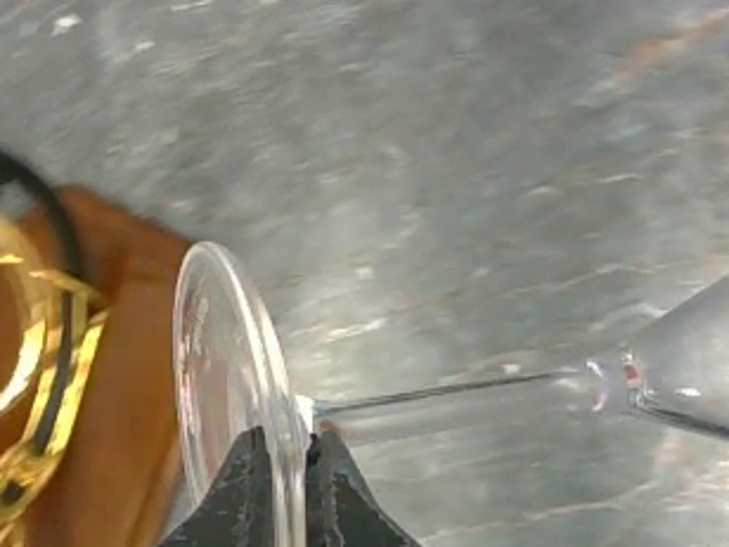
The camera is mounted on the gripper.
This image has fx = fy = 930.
What is the distance between the camera and the spot at pixel 538,472 in millimeters?
413 mm
What is the distance between the camera and the spot at pixel 590,301 in millimeters?
401 mm
What is the distance between the camera and the spot at pixel 128,169 in millimeters?
461 mm
What is the distance between the camera and the spot at pixel 604,143 in millimeters?
394 mm
What is the distance between the camera and the spot at pixel 22,169 in millimeters?
357 mm
What is the distance between the camera and the spot at pixel 476,448 in millimeters?
420 mm
